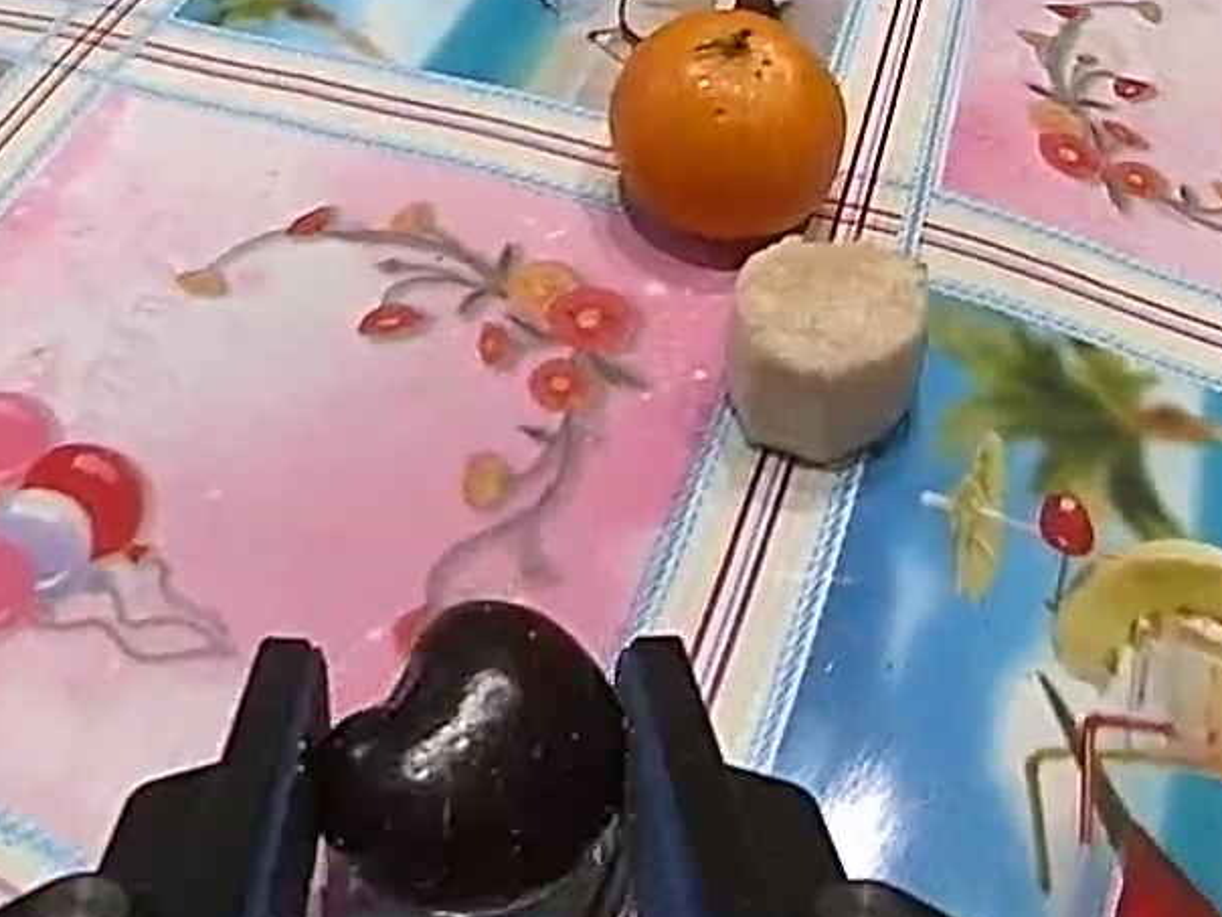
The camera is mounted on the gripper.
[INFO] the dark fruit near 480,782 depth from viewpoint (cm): 10.3
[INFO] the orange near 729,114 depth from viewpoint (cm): 17.2
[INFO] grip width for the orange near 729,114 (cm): 3.5
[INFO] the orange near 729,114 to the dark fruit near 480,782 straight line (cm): 10.6
